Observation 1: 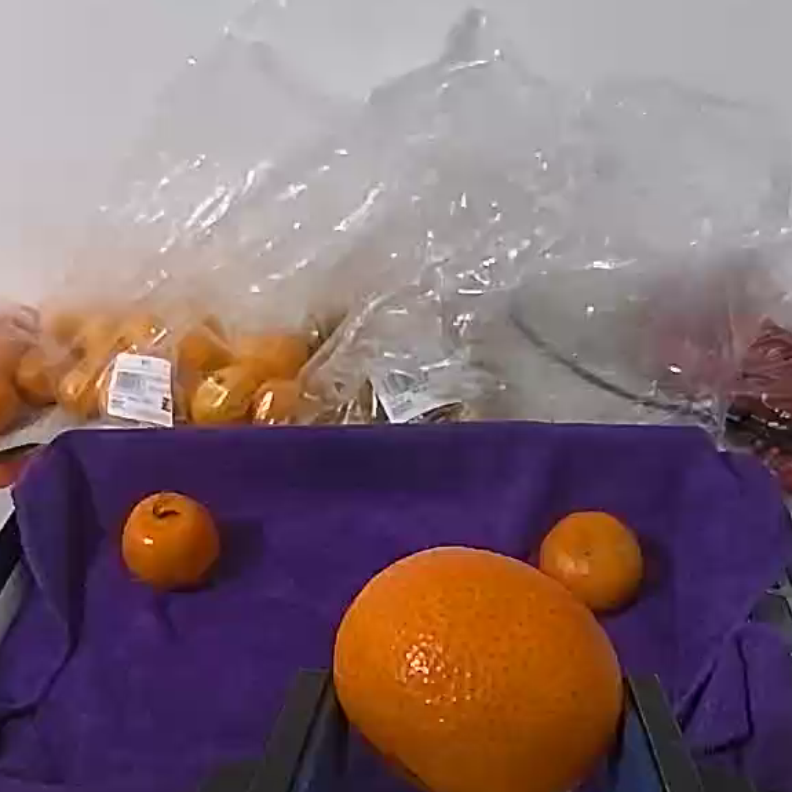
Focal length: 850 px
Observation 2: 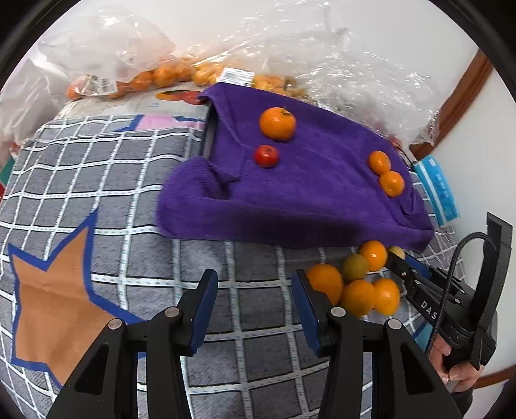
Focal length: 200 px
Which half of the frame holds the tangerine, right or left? right
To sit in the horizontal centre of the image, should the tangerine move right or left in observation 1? right
